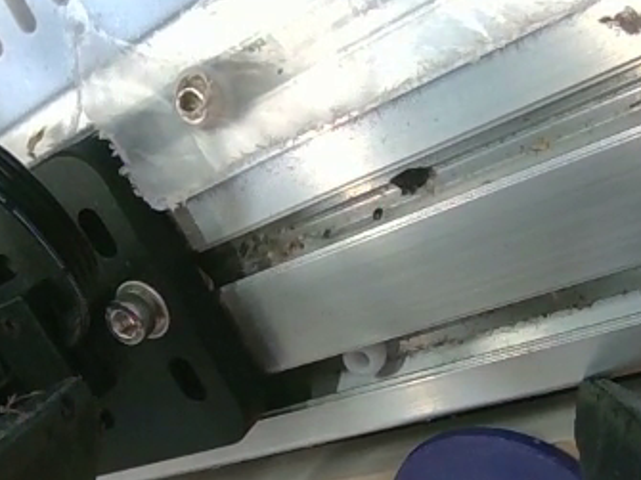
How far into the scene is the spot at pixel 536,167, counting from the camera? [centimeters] 13.2
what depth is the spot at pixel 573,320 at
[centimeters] 14.2
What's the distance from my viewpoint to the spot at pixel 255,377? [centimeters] 17.4
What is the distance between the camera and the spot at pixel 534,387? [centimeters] 14.9
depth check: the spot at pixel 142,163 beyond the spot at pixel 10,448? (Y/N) Y
